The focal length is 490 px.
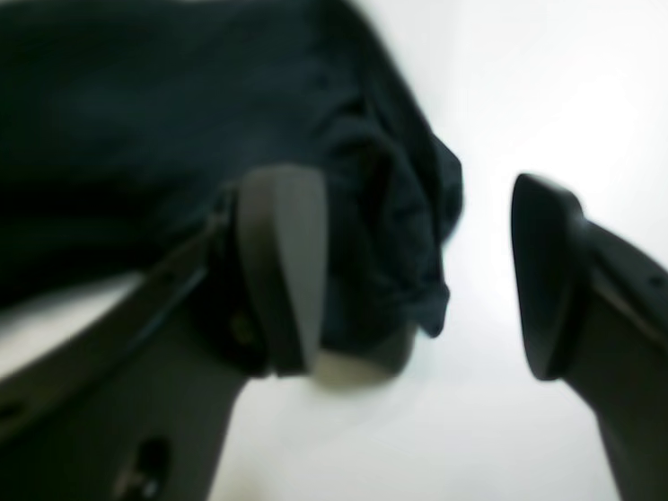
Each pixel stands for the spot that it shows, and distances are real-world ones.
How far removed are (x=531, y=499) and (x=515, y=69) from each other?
23.3 centimetres

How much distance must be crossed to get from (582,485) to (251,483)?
135 millimetres

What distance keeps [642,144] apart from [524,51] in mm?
92

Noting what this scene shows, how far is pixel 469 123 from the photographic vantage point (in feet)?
0.872

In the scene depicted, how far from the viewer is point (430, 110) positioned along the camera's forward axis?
26.8 centimetres

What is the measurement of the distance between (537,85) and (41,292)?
267 mm

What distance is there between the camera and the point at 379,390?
0.687ft

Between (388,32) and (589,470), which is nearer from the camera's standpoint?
(589,470)

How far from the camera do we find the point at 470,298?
8.82 inches

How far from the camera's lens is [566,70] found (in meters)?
0.285

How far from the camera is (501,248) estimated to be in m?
0.236

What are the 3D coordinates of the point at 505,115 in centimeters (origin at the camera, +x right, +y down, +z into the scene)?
(9.9, -7.8, 26.9)

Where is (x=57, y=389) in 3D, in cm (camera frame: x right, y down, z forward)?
(-3.1, 1.6, 6.4)

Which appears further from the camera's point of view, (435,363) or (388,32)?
(388,32)

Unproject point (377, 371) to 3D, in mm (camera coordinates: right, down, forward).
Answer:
(20, 52, 212)

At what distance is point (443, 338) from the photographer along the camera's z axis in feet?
0.712

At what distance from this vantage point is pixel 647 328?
0.204 ft

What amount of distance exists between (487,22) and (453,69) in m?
0.050

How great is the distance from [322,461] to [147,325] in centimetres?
14.6

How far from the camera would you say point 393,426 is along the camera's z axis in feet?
0.669
